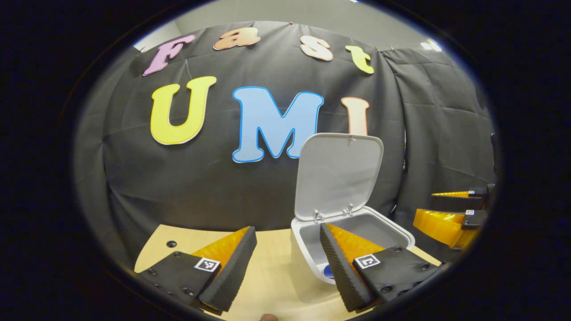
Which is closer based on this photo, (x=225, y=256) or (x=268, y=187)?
(x=225, y=256)

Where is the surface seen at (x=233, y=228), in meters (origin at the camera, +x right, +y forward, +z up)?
(-0.246, 0.594, -0.352)

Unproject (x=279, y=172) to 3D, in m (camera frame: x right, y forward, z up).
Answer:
(-0.021, 0.596, -0.041)

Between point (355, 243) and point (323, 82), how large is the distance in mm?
720

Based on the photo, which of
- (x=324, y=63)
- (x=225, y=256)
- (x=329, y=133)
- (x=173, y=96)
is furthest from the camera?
(x=324, y=63)

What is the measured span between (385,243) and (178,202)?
0.776 metres

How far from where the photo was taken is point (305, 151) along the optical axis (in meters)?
0.238

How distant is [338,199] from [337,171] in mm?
81

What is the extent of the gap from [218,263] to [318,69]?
2.627 ft

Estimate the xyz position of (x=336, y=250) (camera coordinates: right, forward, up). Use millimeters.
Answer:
(39, 85, -75)

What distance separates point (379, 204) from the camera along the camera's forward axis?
2.409 feet

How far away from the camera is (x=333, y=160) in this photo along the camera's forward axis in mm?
257

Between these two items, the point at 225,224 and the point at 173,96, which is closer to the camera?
the point at 173,96

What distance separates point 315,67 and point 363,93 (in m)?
0.323

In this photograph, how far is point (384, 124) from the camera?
675mm

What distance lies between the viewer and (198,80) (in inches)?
16.93

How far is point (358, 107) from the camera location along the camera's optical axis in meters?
0.628

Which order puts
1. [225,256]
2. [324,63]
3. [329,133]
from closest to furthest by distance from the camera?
[225,256]
[329,133]
[324,63]

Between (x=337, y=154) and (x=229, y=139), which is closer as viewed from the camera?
(x=337, y=154)

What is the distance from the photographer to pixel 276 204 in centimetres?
62.1

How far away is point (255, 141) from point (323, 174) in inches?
14.26

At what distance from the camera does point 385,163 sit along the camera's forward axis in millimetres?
694

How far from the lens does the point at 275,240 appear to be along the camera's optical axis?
1.851 ft
